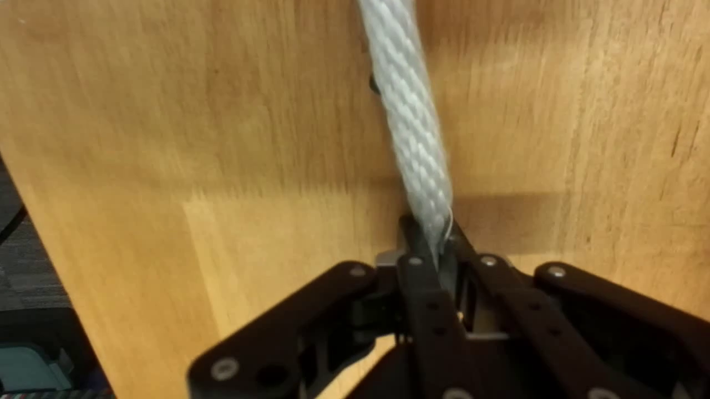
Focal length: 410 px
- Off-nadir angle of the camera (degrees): 26
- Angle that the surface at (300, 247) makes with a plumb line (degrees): 90
